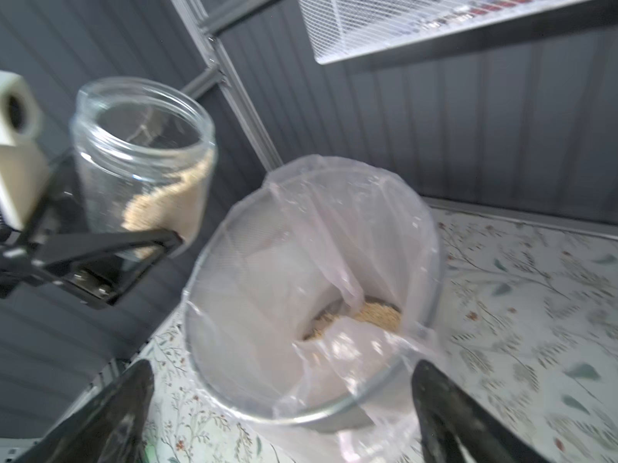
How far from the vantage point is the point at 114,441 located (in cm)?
7.4

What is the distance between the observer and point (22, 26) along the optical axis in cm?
42.2

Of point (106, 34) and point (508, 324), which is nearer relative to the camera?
point (508, 324)

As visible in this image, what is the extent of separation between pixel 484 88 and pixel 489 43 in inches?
2.26

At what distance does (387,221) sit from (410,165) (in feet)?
1.021

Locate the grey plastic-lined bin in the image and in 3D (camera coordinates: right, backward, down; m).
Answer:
(326, 417), at (0.010, -0.167, 0.109)

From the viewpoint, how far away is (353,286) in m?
0.416

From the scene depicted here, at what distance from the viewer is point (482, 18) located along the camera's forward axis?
25.5 cm

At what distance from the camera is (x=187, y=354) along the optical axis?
228mm

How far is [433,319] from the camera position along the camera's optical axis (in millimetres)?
189

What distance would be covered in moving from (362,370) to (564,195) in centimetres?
49.2

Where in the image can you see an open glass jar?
(142,160)

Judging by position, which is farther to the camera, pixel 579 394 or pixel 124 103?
pixel 579 394

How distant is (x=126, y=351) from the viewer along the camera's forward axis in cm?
68.3

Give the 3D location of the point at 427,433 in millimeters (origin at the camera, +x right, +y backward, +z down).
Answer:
(39, -91, 62)

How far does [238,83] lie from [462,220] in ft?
2.133

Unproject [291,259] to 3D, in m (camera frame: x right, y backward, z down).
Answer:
(-0.031, -0.409, 0.041)

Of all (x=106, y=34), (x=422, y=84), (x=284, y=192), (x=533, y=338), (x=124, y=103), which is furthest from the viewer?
(x=106, y=34)

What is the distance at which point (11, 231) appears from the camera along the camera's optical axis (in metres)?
0.154
